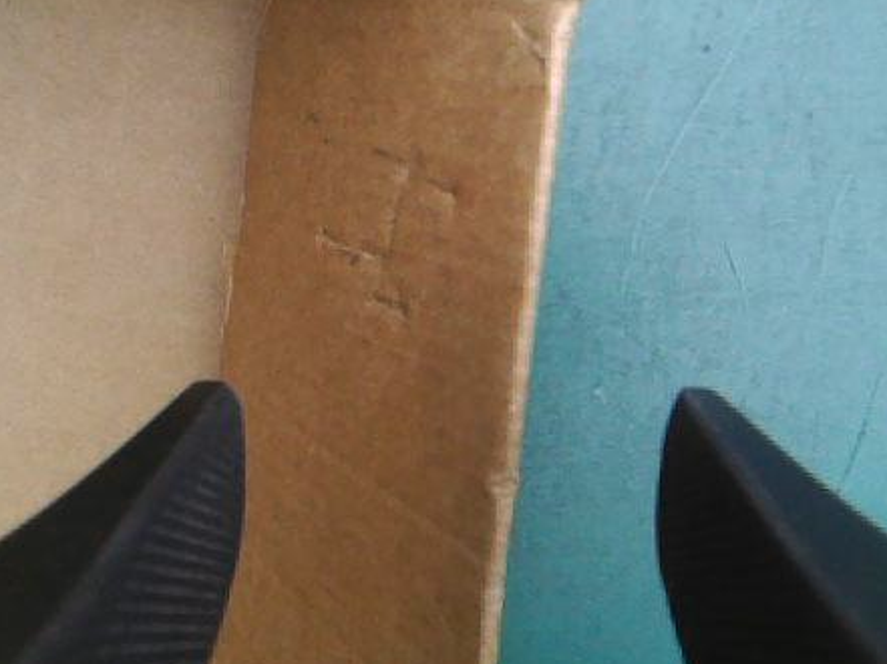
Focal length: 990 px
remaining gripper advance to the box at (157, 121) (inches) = 5.2
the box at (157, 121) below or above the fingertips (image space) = above
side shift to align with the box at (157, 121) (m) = left 0.071
